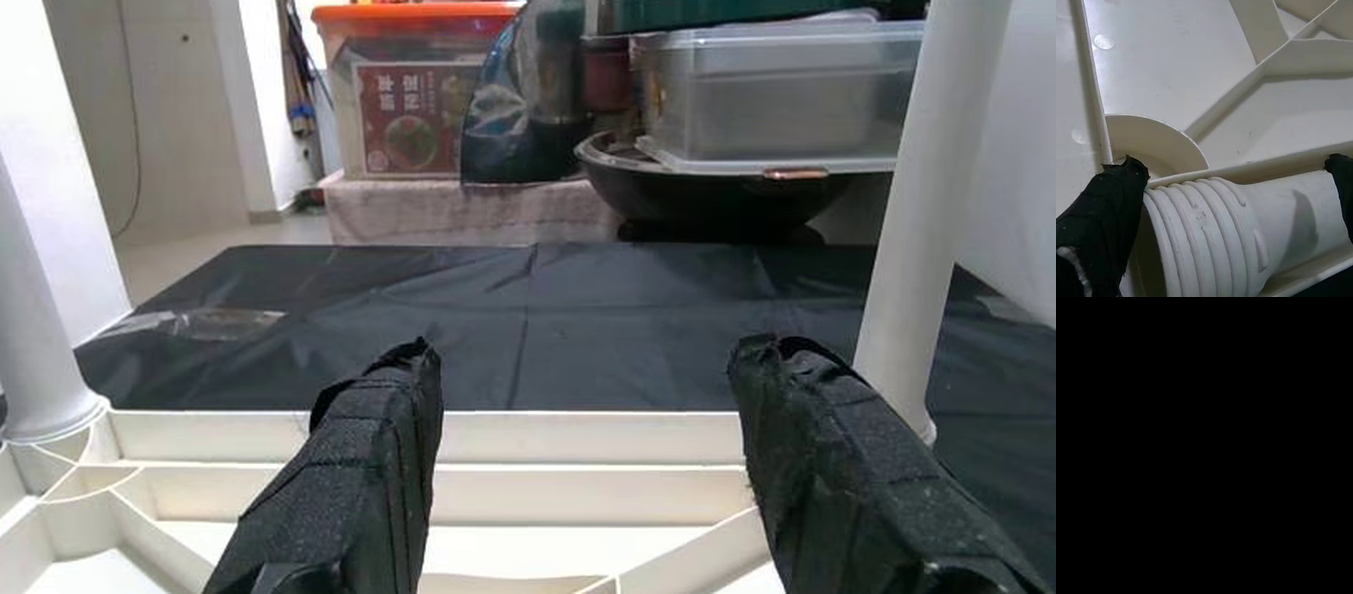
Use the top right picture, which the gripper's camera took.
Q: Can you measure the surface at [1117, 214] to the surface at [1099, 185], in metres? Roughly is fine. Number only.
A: 0.01
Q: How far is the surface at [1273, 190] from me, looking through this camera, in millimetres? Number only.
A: 119
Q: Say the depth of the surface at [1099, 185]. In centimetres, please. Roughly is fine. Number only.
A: 8
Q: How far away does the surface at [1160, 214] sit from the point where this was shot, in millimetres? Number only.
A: 91
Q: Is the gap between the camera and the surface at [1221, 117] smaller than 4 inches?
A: nope
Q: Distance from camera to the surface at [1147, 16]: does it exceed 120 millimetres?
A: yep
